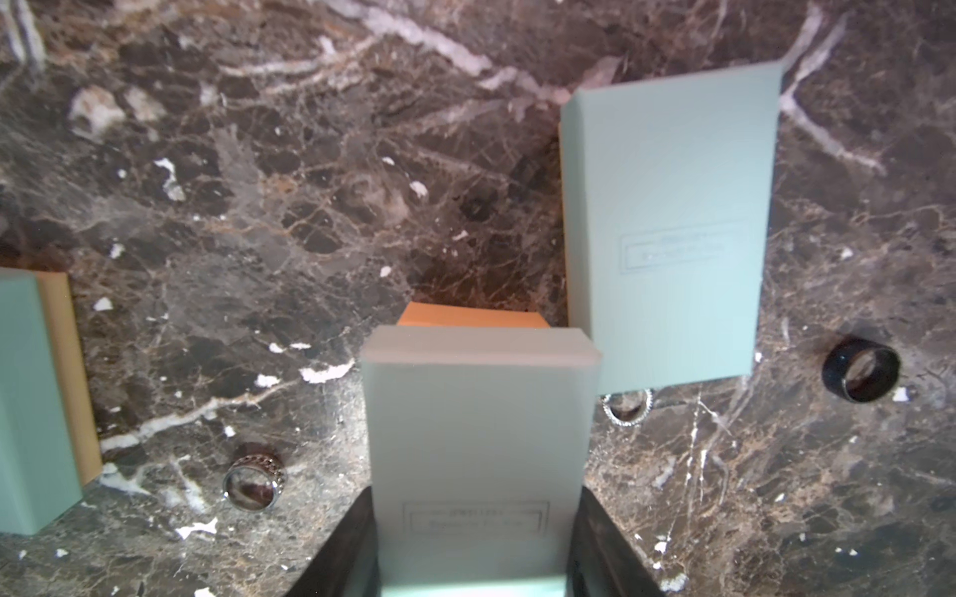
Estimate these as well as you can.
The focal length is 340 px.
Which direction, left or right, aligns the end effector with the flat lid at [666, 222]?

right

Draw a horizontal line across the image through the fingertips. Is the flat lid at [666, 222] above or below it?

above

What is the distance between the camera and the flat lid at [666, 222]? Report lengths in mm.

89

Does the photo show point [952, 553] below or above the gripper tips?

below

